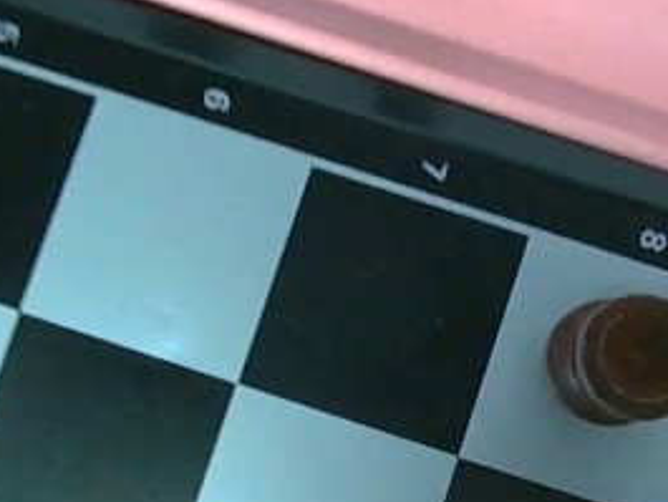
What's the distance to the point at <6, 132> from the camera position?
Answer:
~146 mm.
Estimate depth: the point at <213, 238>.
Answer:
~140 mm.
Please give distance of the point at <376, 112> from the point at <213, 238>.
Answer:
~29 mm.
Could you check if the point at <457, 455> is closer to the camera than 200 mm?
Answer:
Yes.
